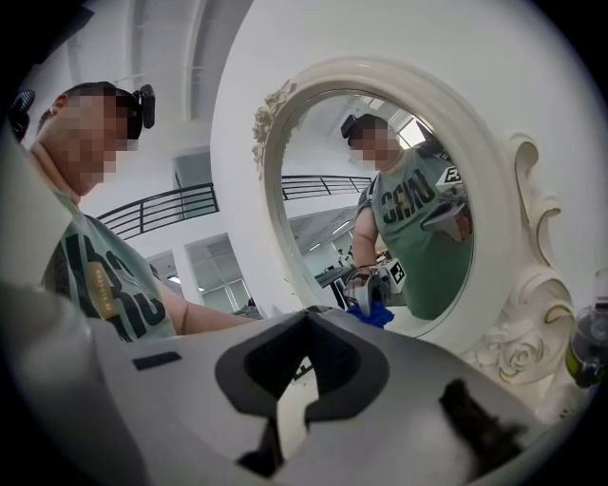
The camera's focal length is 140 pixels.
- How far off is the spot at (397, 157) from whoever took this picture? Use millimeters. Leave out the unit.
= 488
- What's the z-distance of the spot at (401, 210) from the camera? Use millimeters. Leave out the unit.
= 492
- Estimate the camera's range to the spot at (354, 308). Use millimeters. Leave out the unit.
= 323
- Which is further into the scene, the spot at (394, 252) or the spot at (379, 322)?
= spot at (394, 252)
